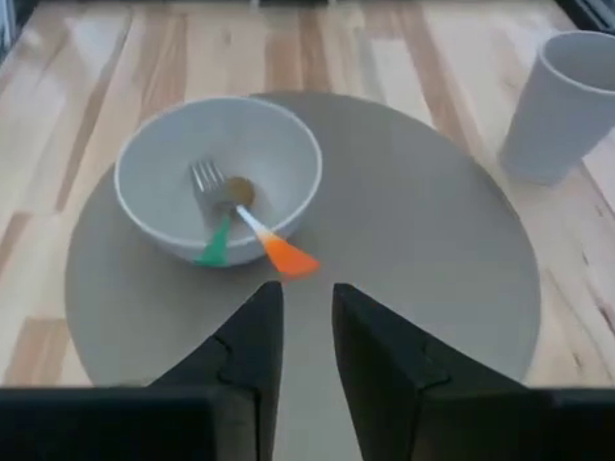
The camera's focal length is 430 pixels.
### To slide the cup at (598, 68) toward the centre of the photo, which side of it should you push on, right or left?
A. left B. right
B

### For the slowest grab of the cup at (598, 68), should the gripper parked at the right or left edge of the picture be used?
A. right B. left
B

